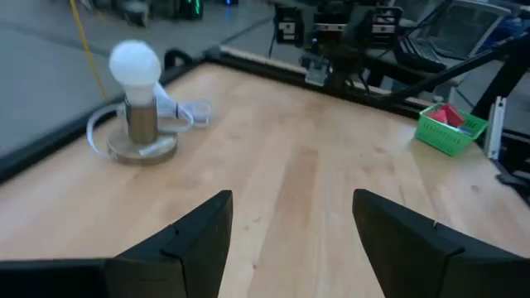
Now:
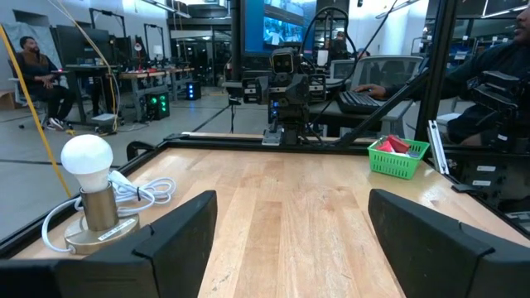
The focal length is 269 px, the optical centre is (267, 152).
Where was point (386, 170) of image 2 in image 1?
[431, 141]
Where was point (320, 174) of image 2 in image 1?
[361, 129]
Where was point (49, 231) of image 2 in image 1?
[93, 134]
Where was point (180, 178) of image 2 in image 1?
[219, 102]
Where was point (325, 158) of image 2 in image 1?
[368, 111]
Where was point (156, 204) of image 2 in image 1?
[195, 127]
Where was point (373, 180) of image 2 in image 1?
[415, 147]
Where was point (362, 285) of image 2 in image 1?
hidden
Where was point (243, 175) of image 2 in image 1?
[281, 112]
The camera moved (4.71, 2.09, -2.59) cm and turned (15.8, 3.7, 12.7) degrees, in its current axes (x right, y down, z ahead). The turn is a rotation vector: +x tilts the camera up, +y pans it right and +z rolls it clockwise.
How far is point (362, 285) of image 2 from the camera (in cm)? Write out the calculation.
In image 1: hidden, so can't triangulate
Depth ≈ 31.4 cm
